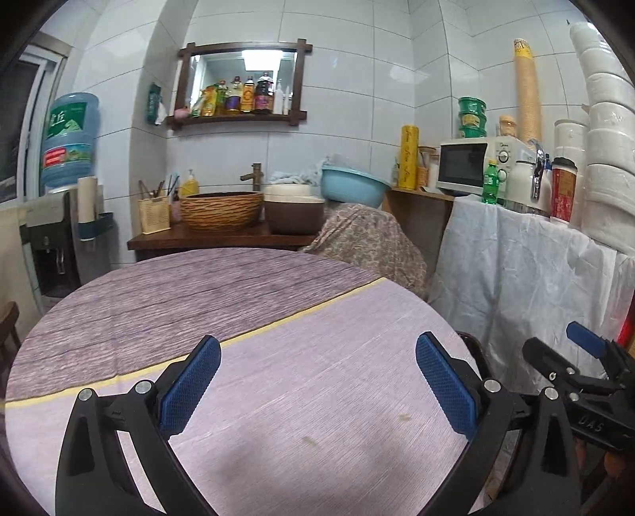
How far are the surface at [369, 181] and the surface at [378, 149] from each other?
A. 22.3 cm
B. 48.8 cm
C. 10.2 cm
B. 48.8 cm
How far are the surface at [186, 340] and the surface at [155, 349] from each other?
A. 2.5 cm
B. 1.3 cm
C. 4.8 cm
C. 4.8 cm
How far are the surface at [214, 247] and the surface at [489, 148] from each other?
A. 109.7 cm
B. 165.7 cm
A. 109.7 cm
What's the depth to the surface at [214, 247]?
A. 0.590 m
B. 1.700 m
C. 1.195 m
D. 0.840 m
D. 0.840 m
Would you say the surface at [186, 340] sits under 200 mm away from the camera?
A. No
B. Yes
A. No
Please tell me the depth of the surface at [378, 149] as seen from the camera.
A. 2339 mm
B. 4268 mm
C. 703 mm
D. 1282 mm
D. 1282 mm
